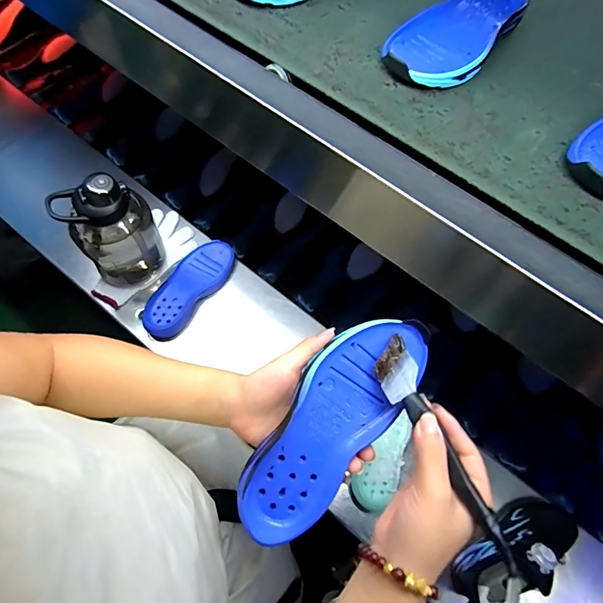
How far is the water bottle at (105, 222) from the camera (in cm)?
65.0
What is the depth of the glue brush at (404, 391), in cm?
30.0
